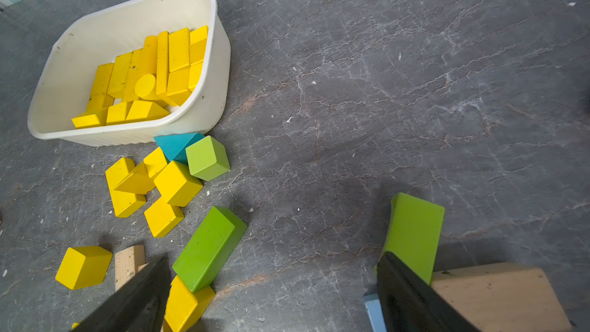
Q1. Is the green block seen at [207, 156] less than 30 centimetres away from the gripper tips or not? (yes/no)
A1. Yes.

Q2. How much does the wrist need to advance for the fingertips to be even with the cube seen at [84, 265], in cm? Tell me briefly.
A2. About 8.4 centimetres, forward only.

Q3. What advance is still needed to bring the fingertips level with the green bar seen at [414, 232], in cm? Tell me briefly.
A3. About 4.8 centimetres.

Q4. sideways offset the cube seen at [84, 265] vs gripper
In cm, please. Tell me briefly.
A4. Probably 18.7 centimetres left.

Q5. need to line the fingers up with the green bar seen at [414, 232], which way, left or right? Tell me briefly.
A5. Right for the green bar seen at [414, 232].

